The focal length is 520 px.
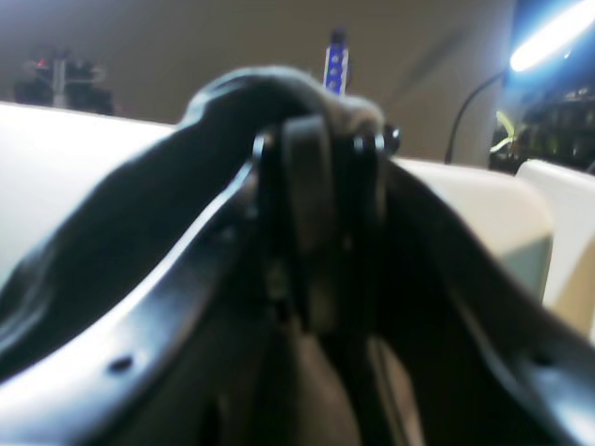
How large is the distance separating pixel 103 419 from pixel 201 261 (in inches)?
1.13

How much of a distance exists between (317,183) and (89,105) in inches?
44.93

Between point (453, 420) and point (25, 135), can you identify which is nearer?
point (453, 420)

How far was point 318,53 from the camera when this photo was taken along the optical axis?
2085 mm

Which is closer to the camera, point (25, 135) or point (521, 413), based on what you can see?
point (521, 413)

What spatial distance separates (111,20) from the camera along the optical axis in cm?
210.2

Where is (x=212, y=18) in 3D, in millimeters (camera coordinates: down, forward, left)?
(-836, 2078, 344)

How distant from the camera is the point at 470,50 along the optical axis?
2039 millimetres

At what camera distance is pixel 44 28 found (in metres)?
2.127

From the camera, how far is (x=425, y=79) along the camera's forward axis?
2079 mm

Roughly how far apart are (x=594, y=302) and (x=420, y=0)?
5.897 feet

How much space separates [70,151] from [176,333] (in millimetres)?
593

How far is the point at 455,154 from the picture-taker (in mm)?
2128

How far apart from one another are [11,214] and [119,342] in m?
0.668

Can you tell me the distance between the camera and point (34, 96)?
109.2 cm

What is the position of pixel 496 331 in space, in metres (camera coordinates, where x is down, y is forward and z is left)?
(0.013, 0.063, -0.025)

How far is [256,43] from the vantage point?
2090 mm

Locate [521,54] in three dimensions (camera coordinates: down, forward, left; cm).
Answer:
(-47.1, 136.4, -62.3)

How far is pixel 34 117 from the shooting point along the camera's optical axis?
60.6 centimetres
